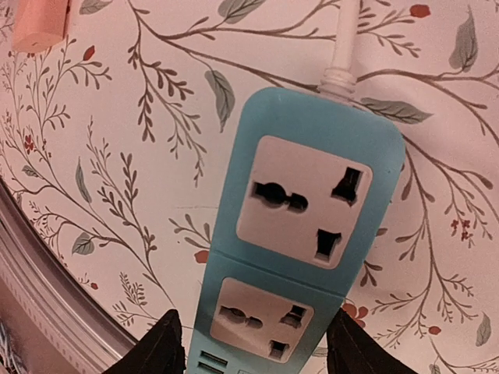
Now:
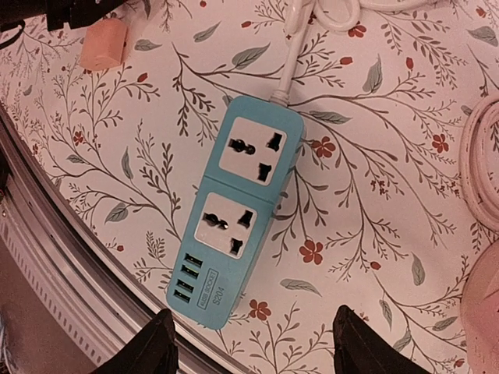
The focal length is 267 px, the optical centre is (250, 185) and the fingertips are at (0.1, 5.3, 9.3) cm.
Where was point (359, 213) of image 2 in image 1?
[428, 267]
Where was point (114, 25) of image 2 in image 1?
out of view
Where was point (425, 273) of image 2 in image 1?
[491, 333]
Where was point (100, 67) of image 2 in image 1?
[40, 47]
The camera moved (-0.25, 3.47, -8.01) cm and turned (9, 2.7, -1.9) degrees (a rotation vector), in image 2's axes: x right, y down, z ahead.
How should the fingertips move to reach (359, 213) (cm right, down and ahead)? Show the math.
In image 1: (428, 267)
Lens distortion: too large to triangulate
Estimated depth: about 17.2 cm
Right of the camera: about 7.5 cm
Down from the camera: about 1.9 cm
Offset = (right, down, depth) - fingertips = (7.5, 1.9, 17.2) - (0.1, 5.3, 9.3) = (7.4, -3.4, 7.9) cm
Would closing now pinch that exact spot? no
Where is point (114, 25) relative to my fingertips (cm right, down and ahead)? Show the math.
In image 1: out of view, so can't triangulate
Estimated depth: about 19.2 cm
Right of the camera: about -12.6 cm
Down from the camera: about -14.7 cm
Offset = (right, down, depth) - fingertips = (-12.6, -14.7, 19.2) - (0.1, 5.3, 9.3) = (-12.7, -20.0, 9.9) cm
Would closing now pinch that exact spot? no
